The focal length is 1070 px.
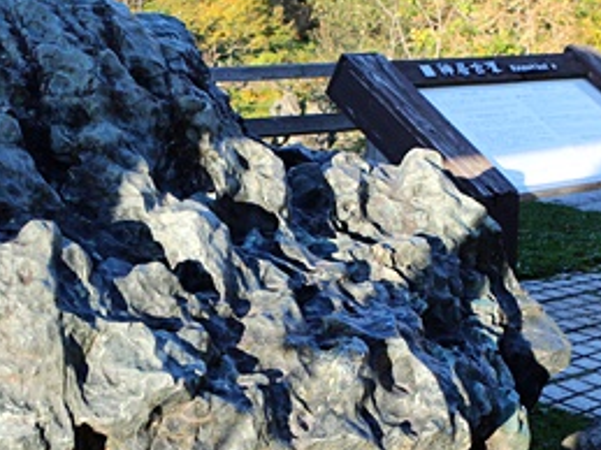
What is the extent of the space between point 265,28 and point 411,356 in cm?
2414

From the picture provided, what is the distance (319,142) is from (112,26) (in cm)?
1056

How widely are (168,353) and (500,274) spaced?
218cm

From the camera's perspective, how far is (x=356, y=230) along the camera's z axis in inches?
162

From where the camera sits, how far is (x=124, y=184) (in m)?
3.31

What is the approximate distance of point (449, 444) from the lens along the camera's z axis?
3.12 m

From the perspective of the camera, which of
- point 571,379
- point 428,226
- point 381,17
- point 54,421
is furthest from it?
point 381,17

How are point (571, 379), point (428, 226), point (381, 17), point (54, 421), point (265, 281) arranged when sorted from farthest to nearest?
1. point (381, 17)
2. point (571, 379)
3. point (428, 226)
4. point (265, 281)
5. point (54, 421)

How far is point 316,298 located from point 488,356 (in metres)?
0.73

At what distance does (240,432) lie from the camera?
274 centimetres

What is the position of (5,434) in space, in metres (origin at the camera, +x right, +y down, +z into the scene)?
(-0.70, 0.50, 2.49)

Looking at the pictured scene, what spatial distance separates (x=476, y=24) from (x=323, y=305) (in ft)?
39.6

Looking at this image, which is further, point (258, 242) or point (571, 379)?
point (571, 379)

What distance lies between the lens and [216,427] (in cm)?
272

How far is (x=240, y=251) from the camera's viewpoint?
3.45 m

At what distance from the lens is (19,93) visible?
134 inches

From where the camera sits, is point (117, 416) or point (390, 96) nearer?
point (117, 416)

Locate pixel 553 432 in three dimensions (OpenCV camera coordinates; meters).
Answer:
(1.12, 0.93, 5.04)

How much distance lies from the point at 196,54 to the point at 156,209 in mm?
942

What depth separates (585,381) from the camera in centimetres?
588

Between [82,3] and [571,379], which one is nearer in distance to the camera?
[82,3]

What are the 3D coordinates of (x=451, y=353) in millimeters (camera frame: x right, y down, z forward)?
(483, 418, 3595)

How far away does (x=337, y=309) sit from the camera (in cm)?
335
